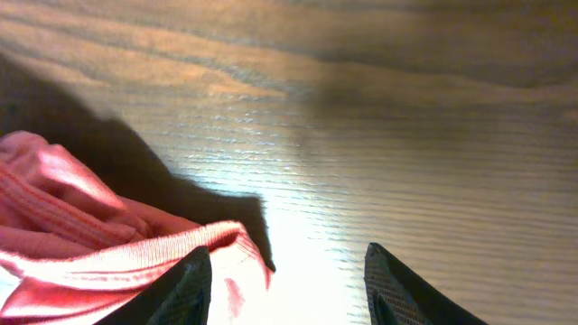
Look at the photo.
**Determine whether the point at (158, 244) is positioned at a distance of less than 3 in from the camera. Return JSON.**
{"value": false}

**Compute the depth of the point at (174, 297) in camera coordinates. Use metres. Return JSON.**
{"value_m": 0.066}

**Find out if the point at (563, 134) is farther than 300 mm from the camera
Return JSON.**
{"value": false}

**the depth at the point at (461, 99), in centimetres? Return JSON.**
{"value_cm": 14.8}

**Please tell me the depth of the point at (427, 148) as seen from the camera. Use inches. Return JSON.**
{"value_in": 6.0}

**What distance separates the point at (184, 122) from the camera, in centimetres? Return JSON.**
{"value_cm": 16.4}

